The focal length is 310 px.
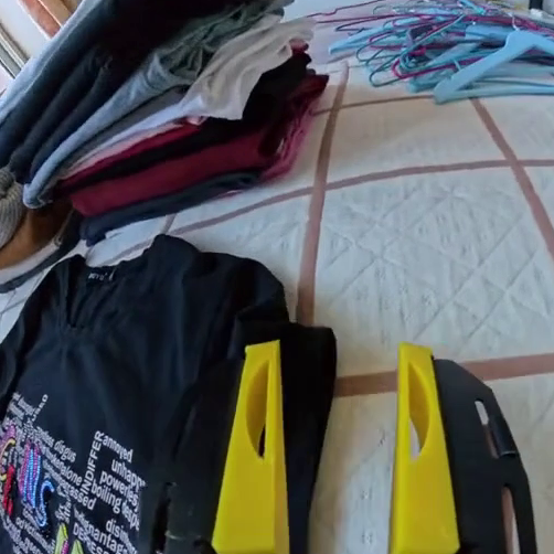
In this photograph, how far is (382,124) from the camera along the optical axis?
0.324m

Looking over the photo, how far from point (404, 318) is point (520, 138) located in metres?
0.245

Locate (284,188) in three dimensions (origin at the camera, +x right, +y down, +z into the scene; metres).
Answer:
(0.005, -0.085, 0.302)

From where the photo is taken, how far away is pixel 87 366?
0.857ft

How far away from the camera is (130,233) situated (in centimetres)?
38.8

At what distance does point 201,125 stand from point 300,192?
105 millimetres

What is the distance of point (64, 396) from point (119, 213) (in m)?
0.222

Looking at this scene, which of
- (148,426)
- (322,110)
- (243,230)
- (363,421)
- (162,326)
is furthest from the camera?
(322,110)

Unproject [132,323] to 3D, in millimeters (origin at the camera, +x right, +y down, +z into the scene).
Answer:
(-129, 34, 265)

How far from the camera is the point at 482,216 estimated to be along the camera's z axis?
0.641ft

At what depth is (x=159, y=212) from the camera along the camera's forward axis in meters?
0.359

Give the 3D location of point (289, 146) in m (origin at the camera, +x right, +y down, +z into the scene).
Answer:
(0.008, -0.136, 0.319)

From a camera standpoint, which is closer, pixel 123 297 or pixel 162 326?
pixel 162 326

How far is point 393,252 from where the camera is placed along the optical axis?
0.204m

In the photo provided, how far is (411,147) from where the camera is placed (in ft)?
0.911

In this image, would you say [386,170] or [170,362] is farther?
[386,170]

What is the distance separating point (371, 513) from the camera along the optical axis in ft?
0.366

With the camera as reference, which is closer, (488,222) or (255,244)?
(488,222)

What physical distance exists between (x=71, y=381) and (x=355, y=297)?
0.275m

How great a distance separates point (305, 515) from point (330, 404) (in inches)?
2.42

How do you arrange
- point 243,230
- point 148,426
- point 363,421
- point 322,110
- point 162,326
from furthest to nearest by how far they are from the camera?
1. point 322,110
2. point 243,230
3. point 162,326
4. point 148,426
5. point 363,421

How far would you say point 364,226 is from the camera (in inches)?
9.02

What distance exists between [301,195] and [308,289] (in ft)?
0.356
